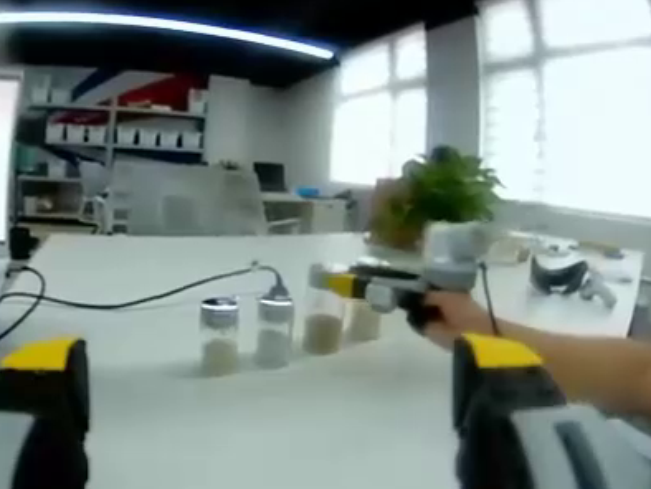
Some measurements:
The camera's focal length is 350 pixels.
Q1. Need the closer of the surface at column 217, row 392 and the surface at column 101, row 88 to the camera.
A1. the surface at column 217, row 392

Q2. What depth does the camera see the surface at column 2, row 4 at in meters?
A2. 1.69 m

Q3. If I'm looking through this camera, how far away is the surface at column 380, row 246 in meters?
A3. 1.30 m

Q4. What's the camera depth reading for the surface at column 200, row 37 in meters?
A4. 4.04 m

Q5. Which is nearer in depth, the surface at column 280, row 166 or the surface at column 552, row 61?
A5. the surface at column 552, row 61

